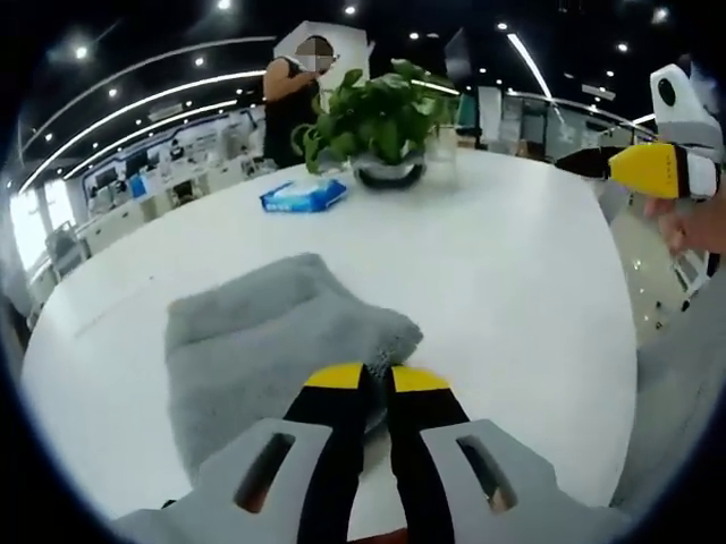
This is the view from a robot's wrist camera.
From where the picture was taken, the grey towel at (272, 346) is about 13.3 cm away.
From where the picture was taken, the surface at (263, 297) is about 17.7 cm away.
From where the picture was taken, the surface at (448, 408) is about 7.0 cm away.
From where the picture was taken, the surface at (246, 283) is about 18.5 cm away.
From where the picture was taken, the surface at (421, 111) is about 39.6 cm away.
